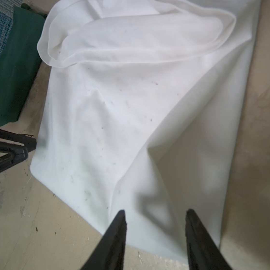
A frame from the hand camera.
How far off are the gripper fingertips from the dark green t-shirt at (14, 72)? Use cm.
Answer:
41.7
